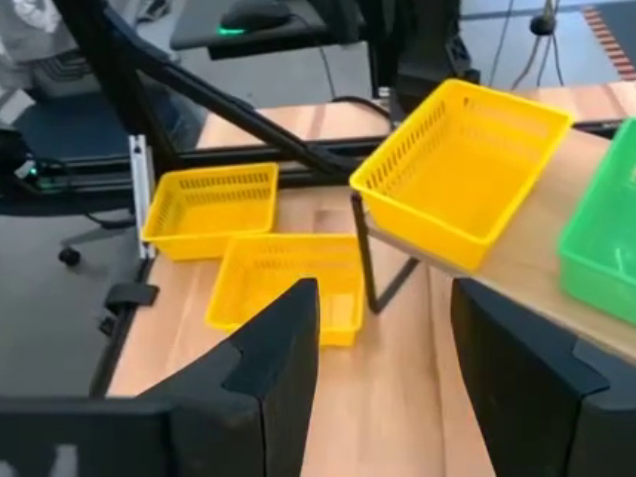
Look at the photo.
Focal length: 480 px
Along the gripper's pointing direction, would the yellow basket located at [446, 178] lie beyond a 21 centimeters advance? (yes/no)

yes

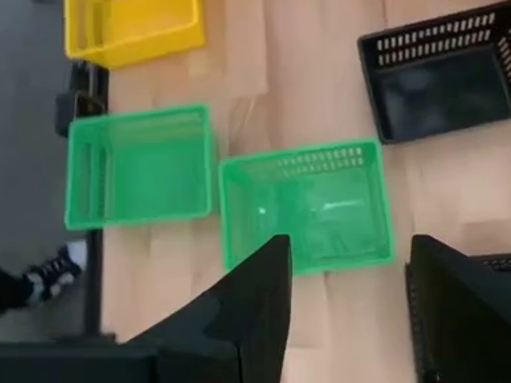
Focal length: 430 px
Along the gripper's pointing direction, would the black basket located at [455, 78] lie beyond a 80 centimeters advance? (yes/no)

no

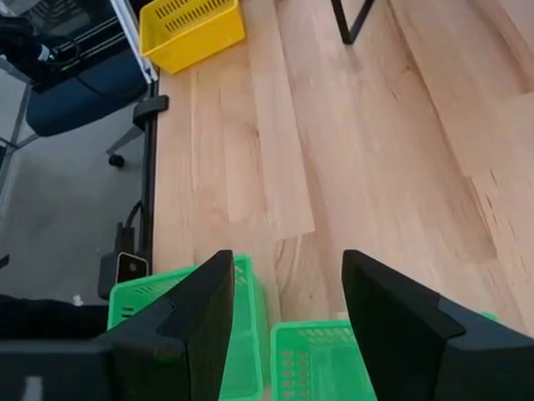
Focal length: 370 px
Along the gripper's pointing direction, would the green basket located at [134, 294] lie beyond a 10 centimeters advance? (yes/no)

yes

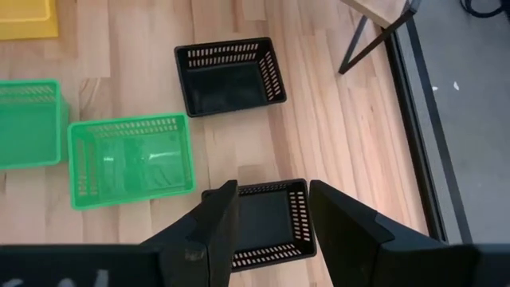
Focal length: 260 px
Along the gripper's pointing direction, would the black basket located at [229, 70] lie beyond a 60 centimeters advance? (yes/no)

no

